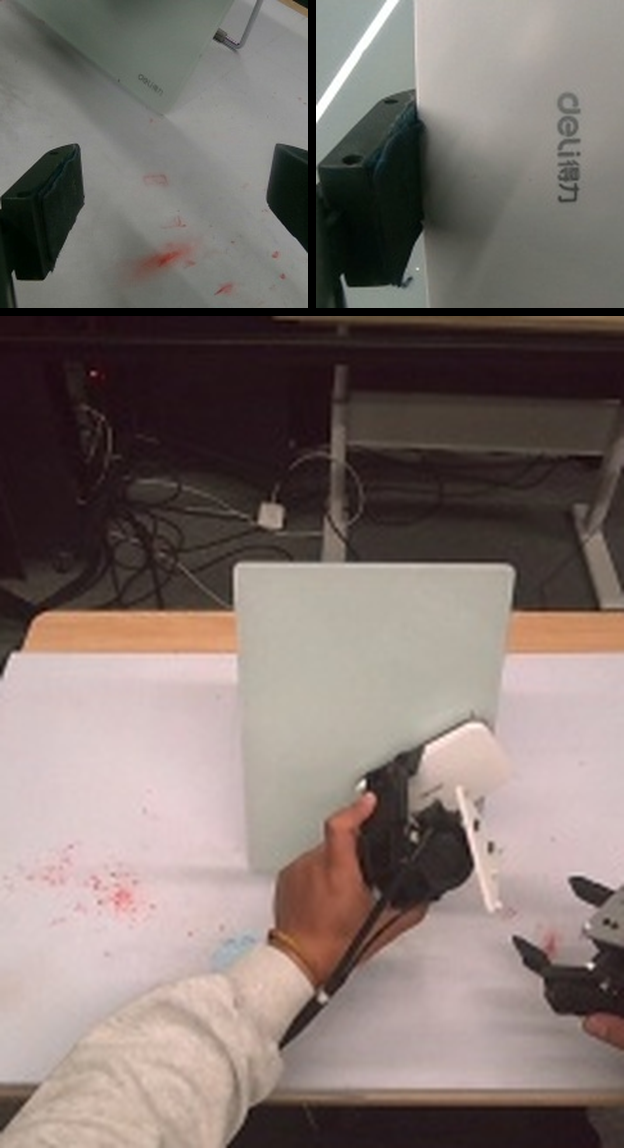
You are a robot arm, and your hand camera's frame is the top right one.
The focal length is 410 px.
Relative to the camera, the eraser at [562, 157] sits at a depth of 0.095 m.
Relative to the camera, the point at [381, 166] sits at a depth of 0.081 m.
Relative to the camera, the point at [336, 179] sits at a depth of 0.078 m.
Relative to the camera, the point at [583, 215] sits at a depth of 0.097 m.
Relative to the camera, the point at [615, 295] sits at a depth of 0.099 m.
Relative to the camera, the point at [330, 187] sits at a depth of 0.079 m.
